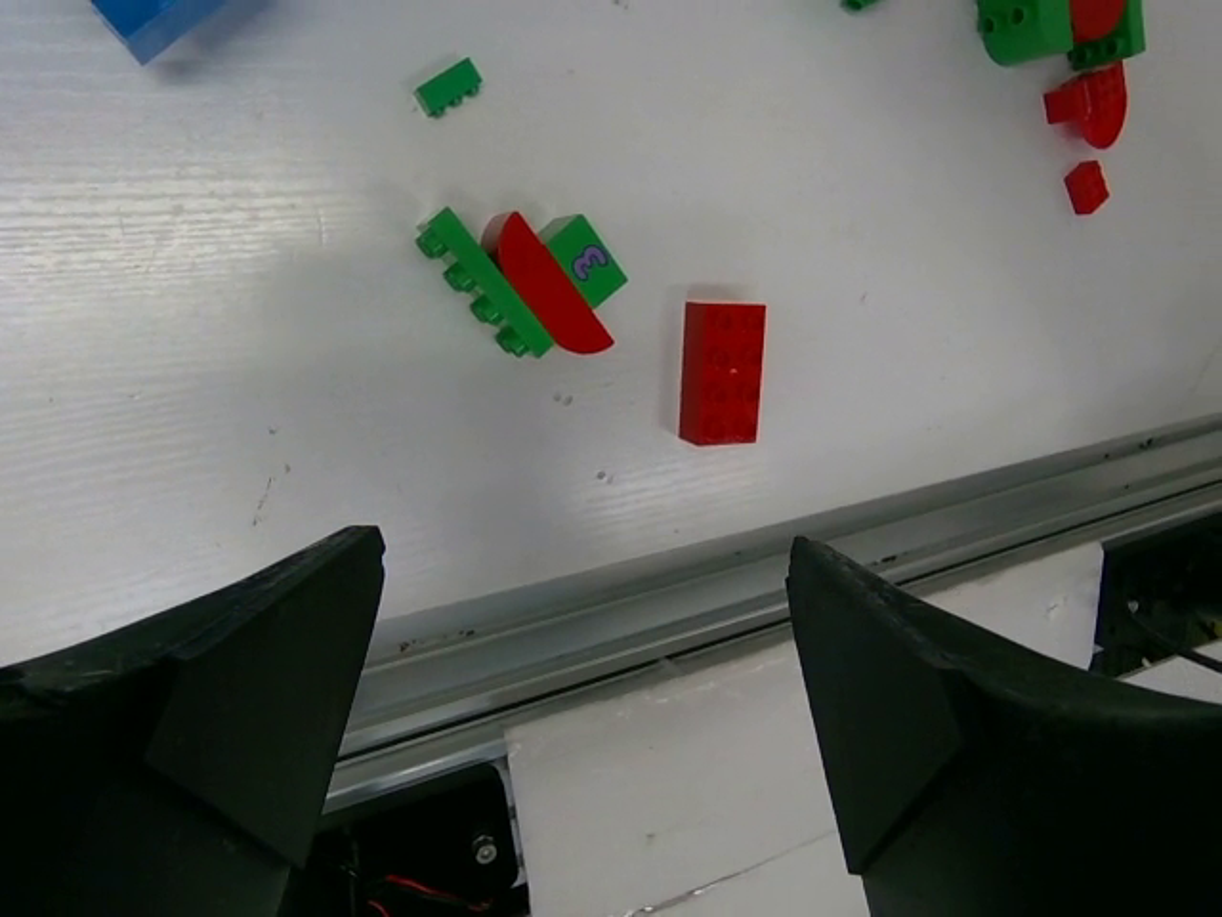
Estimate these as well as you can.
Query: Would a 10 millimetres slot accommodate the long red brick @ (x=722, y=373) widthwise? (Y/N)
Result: N
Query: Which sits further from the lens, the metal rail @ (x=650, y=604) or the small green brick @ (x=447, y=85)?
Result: The metal rail
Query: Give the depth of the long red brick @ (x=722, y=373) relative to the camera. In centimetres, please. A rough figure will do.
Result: 33 centimetres
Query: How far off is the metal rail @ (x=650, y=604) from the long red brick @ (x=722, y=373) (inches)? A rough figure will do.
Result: 5 inches
